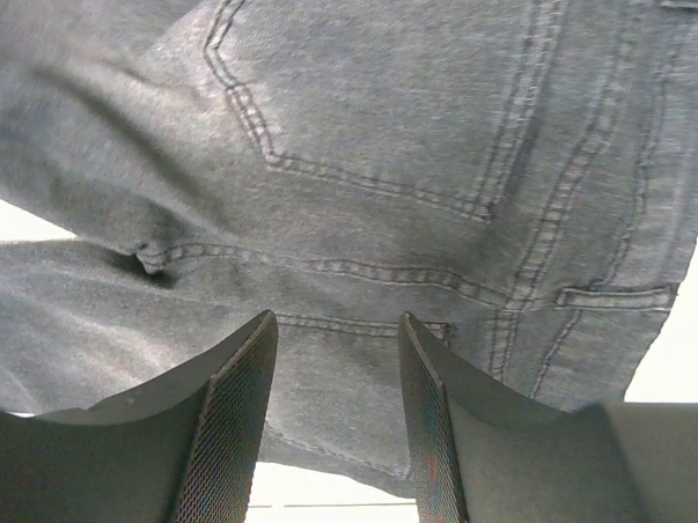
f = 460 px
the back pocket stitching near <354, 181> or the spot at pixel <9, 373> farther away - The spot at pixel <9, 373>.
depth to the spot at pixel <423, 452> - 0.096 metres.
the back pocket stitching near <354, 181> distance from the spot at pixel <295, 213> - 0.039 metres.
the spot at pixel <621, 331> ↔ the spot at pixel <9, 373> distance - 0.438 metres.
lens-to-spot at pixel <448, 240> distance - 0.240 metres.
straight-line distance the spot at pixel <669, 354> to the spot at pixel <448, 240> - 0.140 metres.
the spot at pixel <87, 162> distance to camera - 0.260 metres.
